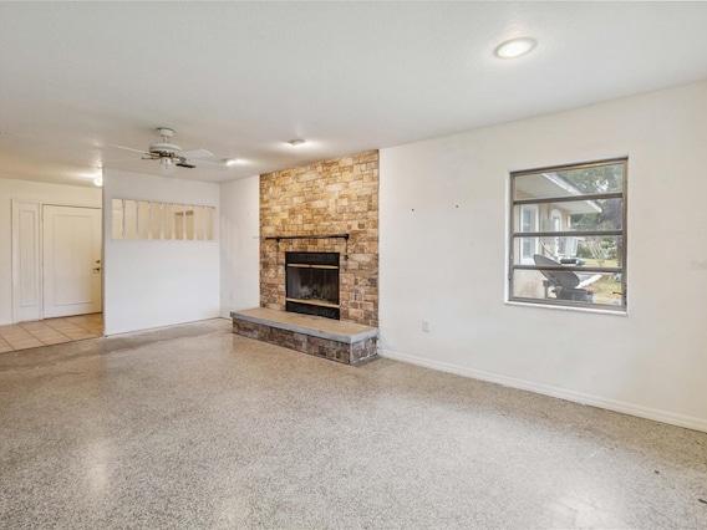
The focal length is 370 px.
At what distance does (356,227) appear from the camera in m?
4.92

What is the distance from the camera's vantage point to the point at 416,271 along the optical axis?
4.37m

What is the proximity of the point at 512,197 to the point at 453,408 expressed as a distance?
2129 mm

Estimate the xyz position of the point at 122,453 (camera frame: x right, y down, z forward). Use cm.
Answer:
(-152, 124, 236)

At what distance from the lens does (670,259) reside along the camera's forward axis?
296 centimetres

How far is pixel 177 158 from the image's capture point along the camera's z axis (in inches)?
154

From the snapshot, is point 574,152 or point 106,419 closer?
point 106,419

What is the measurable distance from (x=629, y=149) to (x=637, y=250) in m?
0.82

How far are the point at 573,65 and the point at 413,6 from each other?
52.3 inches

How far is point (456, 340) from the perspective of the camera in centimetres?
407

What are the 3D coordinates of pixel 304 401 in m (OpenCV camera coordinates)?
(-0.44, 1.21, 3.27)

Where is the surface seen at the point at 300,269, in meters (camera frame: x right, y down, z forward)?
(-0.85, 0.07, 5.81)

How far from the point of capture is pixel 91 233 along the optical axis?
7.30m

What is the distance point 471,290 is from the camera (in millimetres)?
3961

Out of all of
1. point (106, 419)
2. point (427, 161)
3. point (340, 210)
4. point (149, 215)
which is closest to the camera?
point (106, 419)

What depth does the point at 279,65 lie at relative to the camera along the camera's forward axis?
97.2 inches

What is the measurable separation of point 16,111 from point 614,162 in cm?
527

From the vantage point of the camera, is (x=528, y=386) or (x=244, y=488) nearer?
(x=244, y=488)

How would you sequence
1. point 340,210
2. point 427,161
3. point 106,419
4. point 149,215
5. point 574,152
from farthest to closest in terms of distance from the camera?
point 149,215 > point 340,210 > point 427,161 > point 574,152 > point 106,419

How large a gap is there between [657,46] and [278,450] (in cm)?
350

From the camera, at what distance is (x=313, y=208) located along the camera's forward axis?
17.8 ft

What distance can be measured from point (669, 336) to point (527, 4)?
2661mm

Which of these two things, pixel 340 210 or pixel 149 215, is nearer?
pixel 340 210
